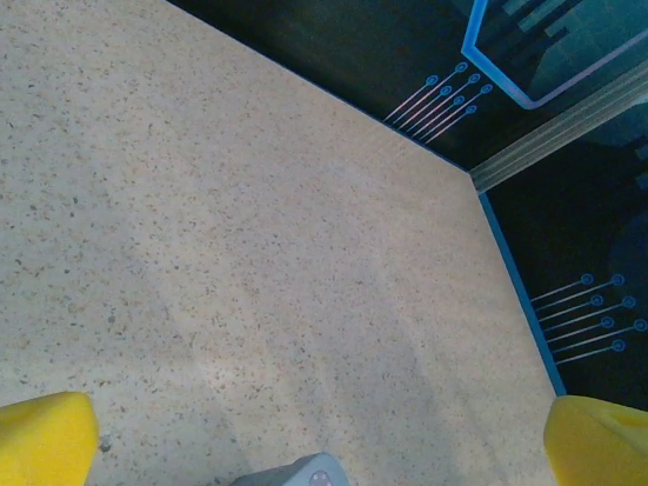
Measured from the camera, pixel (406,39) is 60.1 cm away.
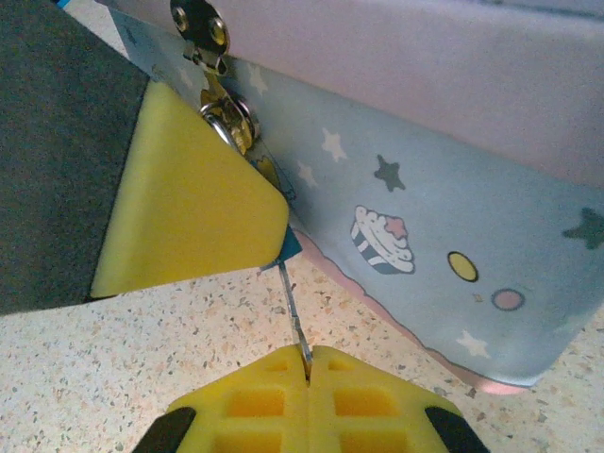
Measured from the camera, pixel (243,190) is 7.1 cm away.
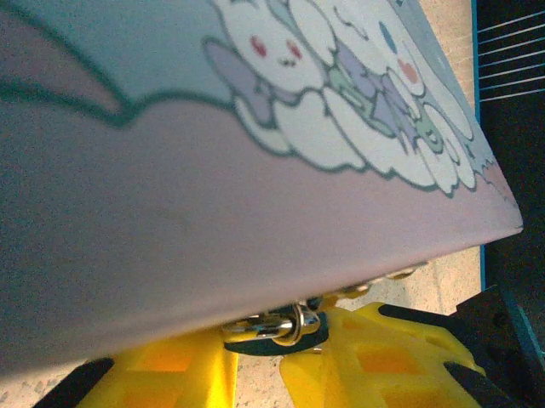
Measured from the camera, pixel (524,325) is 13.3 cm away.
